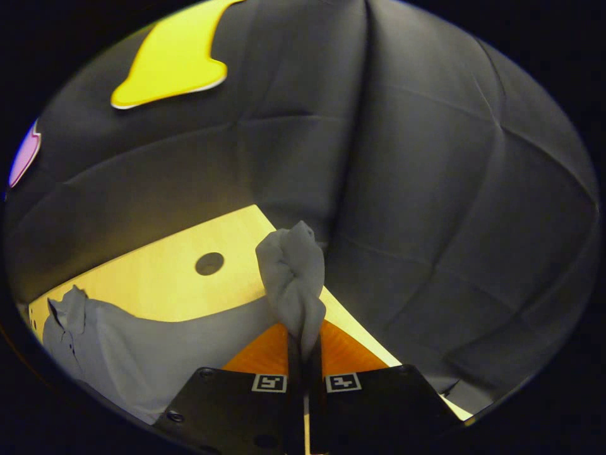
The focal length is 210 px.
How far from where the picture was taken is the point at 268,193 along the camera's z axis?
43.2 centimetres

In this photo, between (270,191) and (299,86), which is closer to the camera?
(299,86)

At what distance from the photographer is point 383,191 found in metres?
0.351

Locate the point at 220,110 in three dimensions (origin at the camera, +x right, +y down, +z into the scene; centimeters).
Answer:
(-12.4, -20.4, 24.2)

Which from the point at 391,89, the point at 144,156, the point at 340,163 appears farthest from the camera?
the point at 340,163

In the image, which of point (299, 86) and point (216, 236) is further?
point (216, 236)

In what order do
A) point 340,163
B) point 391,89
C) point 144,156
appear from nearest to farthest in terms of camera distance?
point 144,156 → point 391,89 → point 340,163

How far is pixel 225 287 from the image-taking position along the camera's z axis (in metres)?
0.264

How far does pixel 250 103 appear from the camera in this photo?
25.8 cm

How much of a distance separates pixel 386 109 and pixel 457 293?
17.15 inches

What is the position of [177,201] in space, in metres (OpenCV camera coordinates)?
(-0.235, -0.056, 0.327)

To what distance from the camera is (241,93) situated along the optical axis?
0.774ft

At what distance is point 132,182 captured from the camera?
238 mm

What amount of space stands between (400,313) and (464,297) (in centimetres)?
16.7

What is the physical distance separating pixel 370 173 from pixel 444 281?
0.292m

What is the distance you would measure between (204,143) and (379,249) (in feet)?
1.300

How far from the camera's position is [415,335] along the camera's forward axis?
0.399 m

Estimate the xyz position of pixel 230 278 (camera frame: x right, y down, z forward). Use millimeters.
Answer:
(-107, 85, 278)

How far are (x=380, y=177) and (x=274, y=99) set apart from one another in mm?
245

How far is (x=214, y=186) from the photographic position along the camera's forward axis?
0.355 meters

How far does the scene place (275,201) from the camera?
44.5cm

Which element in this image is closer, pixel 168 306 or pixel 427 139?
pixel 168 306

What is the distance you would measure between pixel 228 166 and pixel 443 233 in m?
0.417
